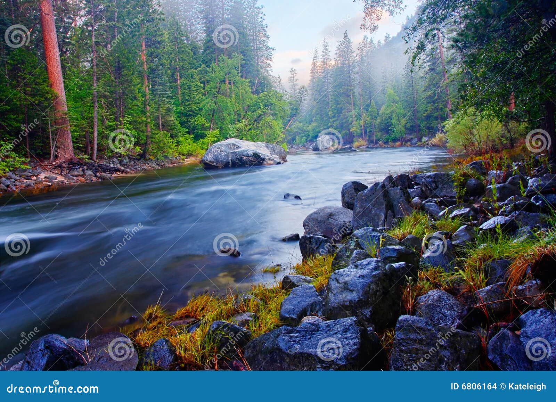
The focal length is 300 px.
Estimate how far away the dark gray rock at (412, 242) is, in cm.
411.7
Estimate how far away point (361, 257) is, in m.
3.82
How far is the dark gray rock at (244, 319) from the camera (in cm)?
350.2
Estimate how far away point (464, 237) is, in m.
3.88
